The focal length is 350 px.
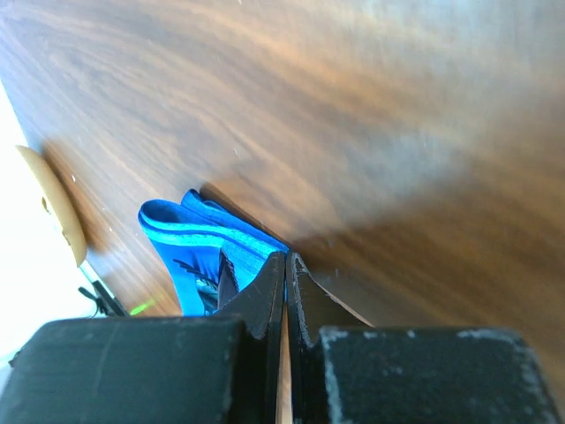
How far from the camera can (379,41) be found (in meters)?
0.09

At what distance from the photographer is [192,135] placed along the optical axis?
0.17 metres

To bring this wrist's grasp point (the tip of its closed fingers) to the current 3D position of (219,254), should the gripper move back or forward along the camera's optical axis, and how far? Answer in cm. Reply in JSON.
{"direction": "forward", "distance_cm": 3.3}

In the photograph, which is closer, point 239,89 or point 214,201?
point 239,89

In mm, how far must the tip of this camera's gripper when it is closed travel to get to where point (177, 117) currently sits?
93

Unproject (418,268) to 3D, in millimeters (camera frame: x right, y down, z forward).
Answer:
(40, 16, 108)

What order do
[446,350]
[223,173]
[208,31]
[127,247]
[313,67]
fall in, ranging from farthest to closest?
[127,247], [223,173], [208,31], [313,67], [446,350]

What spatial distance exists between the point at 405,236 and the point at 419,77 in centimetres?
4.6

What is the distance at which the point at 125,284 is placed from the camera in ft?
1.44

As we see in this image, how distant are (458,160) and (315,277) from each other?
0.08 meters

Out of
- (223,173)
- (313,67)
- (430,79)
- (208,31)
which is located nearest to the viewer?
(430,79)

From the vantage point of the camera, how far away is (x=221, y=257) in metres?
0.18

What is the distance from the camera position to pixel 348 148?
109mm

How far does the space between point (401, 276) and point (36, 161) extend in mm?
519

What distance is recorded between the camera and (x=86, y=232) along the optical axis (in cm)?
49.3

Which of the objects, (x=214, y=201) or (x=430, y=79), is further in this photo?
(x=214, y=201)

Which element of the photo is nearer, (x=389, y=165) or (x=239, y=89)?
(x=389, y=165)

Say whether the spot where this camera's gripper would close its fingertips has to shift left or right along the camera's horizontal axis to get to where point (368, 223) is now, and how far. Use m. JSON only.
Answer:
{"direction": "right", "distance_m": 0.028}

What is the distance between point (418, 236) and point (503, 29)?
5.6cm

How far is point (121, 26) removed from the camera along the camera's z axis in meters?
0.18

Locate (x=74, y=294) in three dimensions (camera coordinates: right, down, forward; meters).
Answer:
(-0.503, 0.180, 0.804)

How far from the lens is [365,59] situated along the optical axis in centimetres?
9.3

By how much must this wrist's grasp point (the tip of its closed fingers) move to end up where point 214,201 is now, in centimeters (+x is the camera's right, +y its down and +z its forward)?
(-3.7, -2.6, 3.0)

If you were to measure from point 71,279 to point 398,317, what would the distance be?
0.85 meters

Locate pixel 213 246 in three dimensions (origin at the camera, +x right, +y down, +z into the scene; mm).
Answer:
(-40, 15, 180)

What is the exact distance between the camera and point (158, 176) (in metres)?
0.22

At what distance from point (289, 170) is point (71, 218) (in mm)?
445
